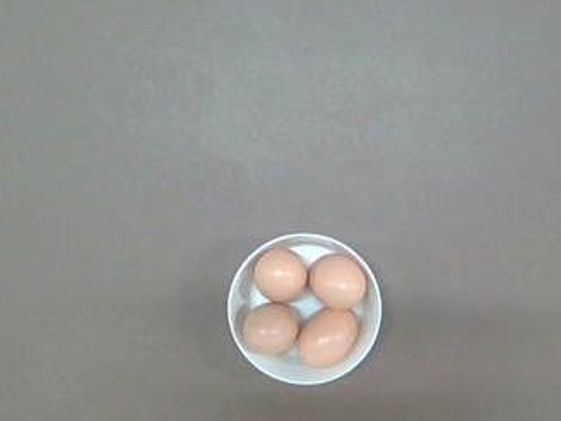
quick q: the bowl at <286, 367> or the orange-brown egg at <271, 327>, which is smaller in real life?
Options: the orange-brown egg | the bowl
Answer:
the orange-brown egg
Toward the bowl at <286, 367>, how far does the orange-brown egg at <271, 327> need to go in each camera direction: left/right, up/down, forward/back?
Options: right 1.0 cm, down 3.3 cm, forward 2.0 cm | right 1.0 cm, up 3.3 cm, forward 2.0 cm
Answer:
right 1.0 cm, down 3.3 cm, forward 2.0 cm
